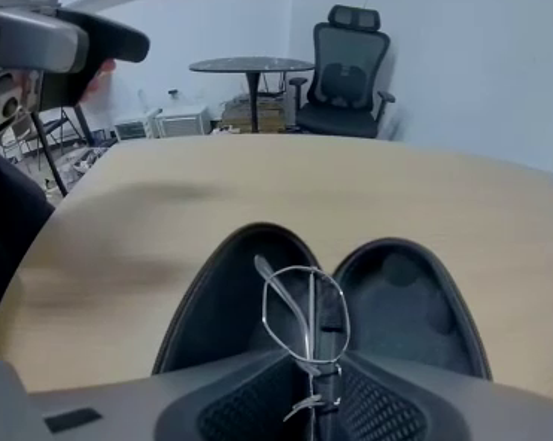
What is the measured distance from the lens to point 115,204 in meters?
0.22

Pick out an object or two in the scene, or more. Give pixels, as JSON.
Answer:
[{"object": "black oval glasses case", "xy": [403, 309]}]

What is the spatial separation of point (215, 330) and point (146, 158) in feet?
0.86

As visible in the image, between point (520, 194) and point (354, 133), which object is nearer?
point (520, 194)

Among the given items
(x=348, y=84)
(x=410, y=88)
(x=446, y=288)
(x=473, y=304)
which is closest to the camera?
(x=446, y=288)

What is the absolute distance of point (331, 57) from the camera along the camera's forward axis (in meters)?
1.39

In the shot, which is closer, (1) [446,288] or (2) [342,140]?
(1) [446,288]

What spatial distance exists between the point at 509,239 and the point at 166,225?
359mm

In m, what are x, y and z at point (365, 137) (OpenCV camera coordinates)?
(0.533, -0.516, 1.260)

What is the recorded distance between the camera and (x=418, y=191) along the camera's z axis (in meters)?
0.23

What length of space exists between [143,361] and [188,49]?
8.124 ft

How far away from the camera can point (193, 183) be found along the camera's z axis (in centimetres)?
23.8

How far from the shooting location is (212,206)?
21.1 cm

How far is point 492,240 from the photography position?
0.17 metres

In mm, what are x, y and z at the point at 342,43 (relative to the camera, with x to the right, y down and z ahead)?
(419, -1266, 1326)

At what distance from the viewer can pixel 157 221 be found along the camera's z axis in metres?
0.20

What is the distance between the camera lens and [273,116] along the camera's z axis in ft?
6.34

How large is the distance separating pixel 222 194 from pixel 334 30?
68.97 inches
